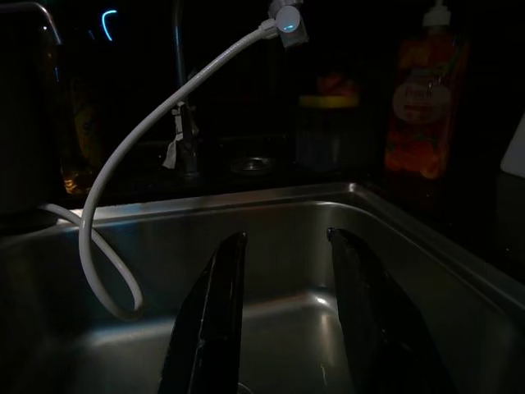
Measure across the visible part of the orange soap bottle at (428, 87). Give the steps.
Real size ≈ 8.7 cm
Endpoints: (396, 81), (458, 93)
Apparent size = √((458 − 396)² + (93 − 81)²) = 63 px
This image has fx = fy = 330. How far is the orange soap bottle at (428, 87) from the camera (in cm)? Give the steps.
Distance = focal length × real size ÷ apparent size = 330 × 8.7 ÷ 63 = 45.6 cm
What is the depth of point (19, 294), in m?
0.416
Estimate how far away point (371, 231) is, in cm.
46.9
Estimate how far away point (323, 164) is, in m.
0.562
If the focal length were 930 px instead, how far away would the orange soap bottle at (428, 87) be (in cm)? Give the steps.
Distance = focal length × real size ÷ apparent size = 930 × 8.7 ÷ 63 = 128.4 cm
